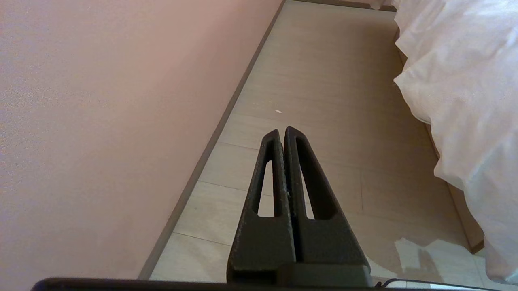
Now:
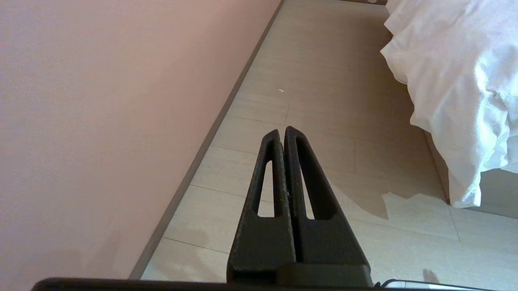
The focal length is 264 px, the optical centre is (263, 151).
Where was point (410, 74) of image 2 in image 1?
[435, 116]
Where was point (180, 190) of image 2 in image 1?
[160, 242]
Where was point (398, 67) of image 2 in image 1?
[417, 103]
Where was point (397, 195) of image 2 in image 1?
[412, 242]
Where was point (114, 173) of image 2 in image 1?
[56, 265]
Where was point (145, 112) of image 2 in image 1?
[103, 174]
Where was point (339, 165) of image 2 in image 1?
[345, 203]
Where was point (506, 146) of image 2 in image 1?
out of view
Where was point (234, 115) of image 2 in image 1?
[226, 142]
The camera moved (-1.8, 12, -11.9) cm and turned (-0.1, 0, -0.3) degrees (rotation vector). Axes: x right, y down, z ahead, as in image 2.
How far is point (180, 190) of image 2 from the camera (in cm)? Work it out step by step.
Same point in image 1: (160, 242)
Lens distortion: small
With the camera's turn undone = (160, 242) rotated by (0.1, 0, 0.3) degrees = (160, 241)
Parallax in y = 241 - 190 = 51 px
Pixels from centre = 241 - 151 = 90 px
Depth = (focal length · move down - pixels from centre · move ahead) / parallax = (264 · 12 - 90 · (-11.9)) / 51 = (3168 - (-1071)) / 51 = 4239 / 51 = 83.1 cm
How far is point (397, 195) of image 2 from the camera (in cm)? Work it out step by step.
Same point in image 1: (412, 242)
Lens distortion: small
With the camera's turn undone = (412, 242) rotated by (0.1, 0, 0.3) degrees = (411, 242)
Parallax in y = 242 - 195 = 47 px
Pixels from centre = 242 - 151 = 91 px
Depth = (focal length · move down - pixels from centre · move ahead) / parallax = (264 · 12 - 91 · (-11.9)) / 47 = (3168 - (-1082.9)) / 47 = 4250.9 / 47 = 90.4 cm
